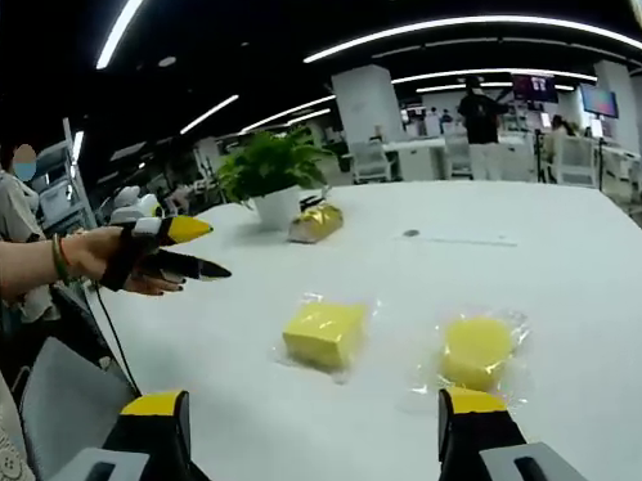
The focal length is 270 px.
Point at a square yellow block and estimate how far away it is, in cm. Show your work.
Position in the image: (324, 336)
Edges: (283, 332), (360, 339)
Span in the image = √((360 - 283)² + (339 - 332)²) = 77 px
Actual span ≈ 9.7 cm
Depth = focal length × actual span / span in the image = 270 × 9.7 / 77 = 34.0 cm
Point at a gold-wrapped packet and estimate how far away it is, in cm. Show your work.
Position in the image: (318, 221)
Edges: (289, 236), (340, 211)
Span in the image = √((340 - 289)² + (236 - 211)²) = 57 px
Actual span ≈ 15.8 cm
Depth = focal length × actual span / span in the image = 270 × 15.8 / 57 = 74.8 cm
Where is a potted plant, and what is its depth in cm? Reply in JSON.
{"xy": [266, 172], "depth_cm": 72.5}
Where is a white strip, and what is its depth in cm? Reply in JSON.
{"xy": [236, 98], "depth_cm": 446.4}
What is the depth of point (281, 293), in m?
0.509
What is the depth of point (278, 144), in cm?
75.7
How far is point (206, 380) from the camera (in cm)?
34.4
